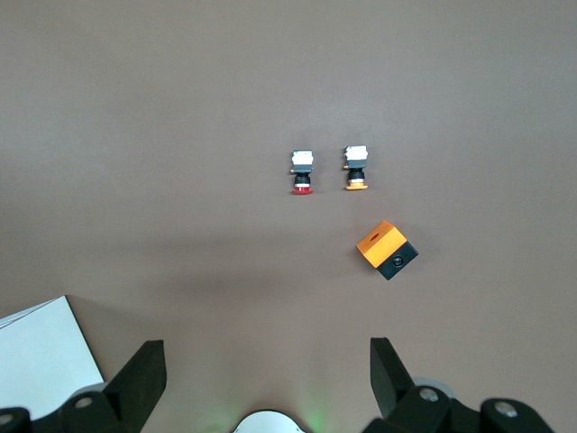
> Estimate the camera's range to point (281, 409). (Unit: inches) Just the number.
28.4
> Point (210, 248): more than 20 inches from the lens or not?
yes
> How far back from the lens is the orange box in inches? Just the number.
23.2
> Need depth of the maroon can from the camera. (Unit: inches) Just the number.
can't see any maroon can
> Can you tell how far the red button is from the camera in inches? Just the number.
24.7
